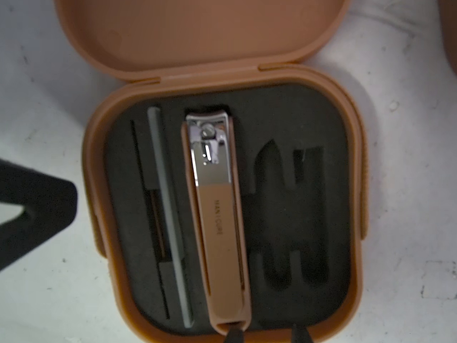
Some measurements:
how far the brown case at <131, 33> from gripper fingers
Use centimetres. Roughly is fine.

12 centimetres

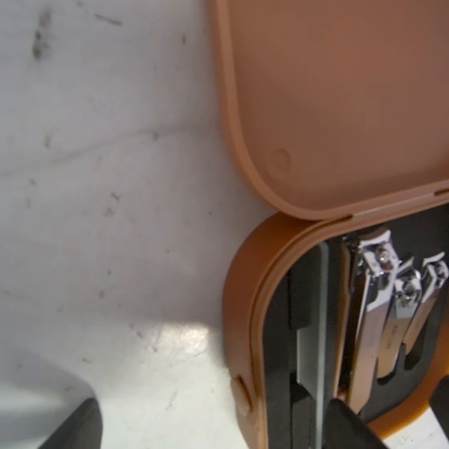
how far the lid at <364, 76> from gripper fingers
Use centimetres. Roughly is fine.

11 centimetres

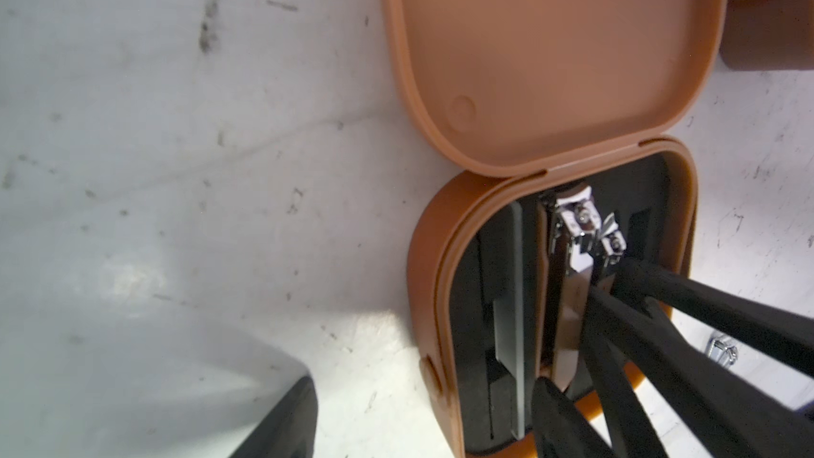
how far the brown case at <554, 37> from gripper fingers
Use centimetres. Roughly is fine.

10 centimetres

